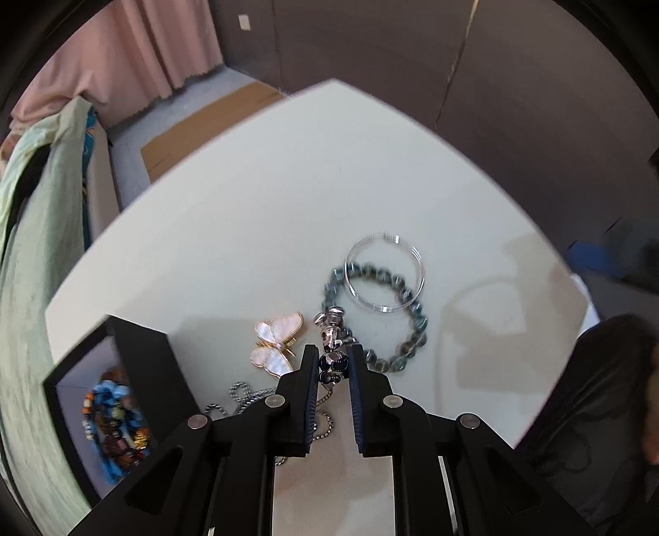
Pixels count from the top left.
**What's the depth to pixel 196,192?**
Pixel 196,192 lies at roughly 18.2 cm from the camera.

**How far back from the lens is pixel 276,337?**
The camera is separated from pixel 276,337 by 14.7 cm.

**Judge whether pixel 507,182 lies more than 20 cm away from the camera.**
yes

